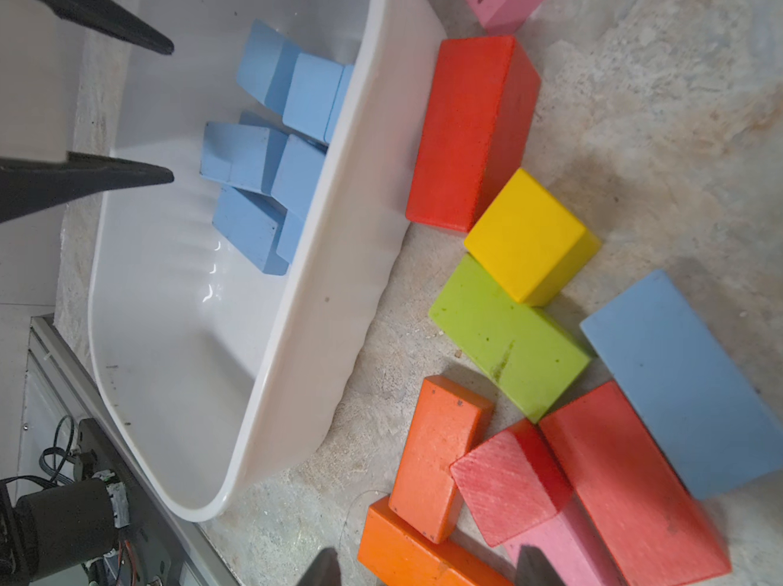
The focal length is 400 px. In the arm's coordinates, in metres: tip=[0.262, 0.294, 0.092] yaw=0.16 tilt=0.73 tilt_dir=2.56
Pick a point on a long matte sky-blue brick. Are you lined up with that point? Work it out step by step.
Long matte sky-blue brick: pixel (724, 440)
Going straight down, the gripper lands at: (509, 499)
Gap right in the picture ~ 0.058 m
Gap up in the picture ~ 0.023 m
Picture right, in the arm's axes = (cos(yaw), sin(yaw)) = (cos(0.16), sin(0.16)) = (0.987, 0.159)
Picture up, in the arm's axes = (-sin(yaw), cos(yaw)) = (-0.159, 0.987)
Move = gap right * picture right + gap up * picture up = 0.058 * (0.987, 0.159) + 0.023 * (-0.159, 0.987) = (0.054, 0.032) m
New position = tip + move = (0.262, 0.294) + (0.054, 0.032) = (0.316, 0.326) m
Distance to move = sqrt(0.054**2 + 0.032**2) = 0.063 m
Lined up (within 0.02 m)? 0.063 >= 0.02, so no
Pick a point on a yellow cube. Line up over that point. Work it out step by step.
Yellow cube: pixel (530, 243)
Going straight down, the gripper lands at: (509, 499)
Gap right in the picture ~ 0.007 m
Gap up in the picture ~ 0.079 m
Picture right, in the arm's axes = (cos(yaw), sin(yaw)) = (cos(0.16), sin(0.16)) = (0.987, 0.159)
Picture up, in the arm's axes = (-sin(yaw), cos(yaw)) = (-0.159, 0.987)
Move = gap right * picture right + gap up * picture up = 0.007 * (0.987, 0.159) + 0.079 * (-0.159, 0.987) = (-0.006, 0.079) m
New position = tip + move = (0.262, 0.294) + (-0.006, 0.079) = (0.256, 0.373) m
Distance to move = sqrt((-0.006)**2 + 0.079**2) = 0.079 m
Lined up to begin with (within 0.02 m)? 0.079 >= 0.02, so no
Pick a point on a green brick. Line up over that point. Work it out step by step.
Green brick: pixel (506, 334)
Going straight down, the gripper lands at: (509, 499)
Gap right in the picture ~ -0.007 m
Gap up in the picture ~ 0.052 m
Picture right, in the arm's axes = (cos(yaw), sin(yaw)) = (cos(0.16), sin(0.16)) = (0.987, 0.159)
Picture up, in the arm's axes = (-sin(yaw), cos(yaw)) = (-0.159, 0.987)
Move = gap right * picture right + gap up * picture up = -0.007 * (0.987, 0.159) + 0.052 * (-0.159, 0.987) = (-0.015, 0.050) m
New position = tip + move = (0.262, 0.294) + (-0.015, 0.050) = (0.247, 0.344) m
Distance to move = sqrt((-0.015)**2 + 0.050**2) = 0.052 m
Lined up to begin with (within 0.02 m)? 0.052 >= 0.02, so no
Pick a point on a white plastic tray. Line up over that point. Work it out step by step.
White plastic tray: pixel (226, 349)
Going straight down, the gripper lands at: (509, 499)
Gap right in the picture ~ -0.211 m
Gap up in the picture ~ 0.043 m
Picture right, in the arm's axes = (cos(yaw), sin(yaw)) = (cos(0.16), sin(0.16)) = (0.987, 0.159)
Picture up, in the arm's axes = (-sin(yaw), cos(yaw)) = (-0.159, 0.987)
Move = gap right * picture right + gap up * picture up = -0.211 * (0.987, 0.159) + 0.043 * (-0.159, 0.987) = (-0.215, 0.009) m
New position = tip + move = (0.262, 0.294) + (-0.215, 0.009) = (0.047, 0.303) m
Distance to move = sqrt((-0.215)**2 + 0.009**2) = 0.215 m
Lined up to begin with (within 0.02 m)? 0.215 >= 0.02, so no
